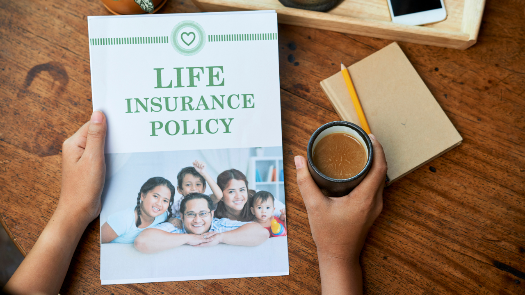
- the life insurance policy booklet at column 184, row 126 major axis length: 31 cm
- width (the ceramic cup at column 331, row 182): 8 cm
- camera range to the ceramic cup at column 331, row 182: 35 cm
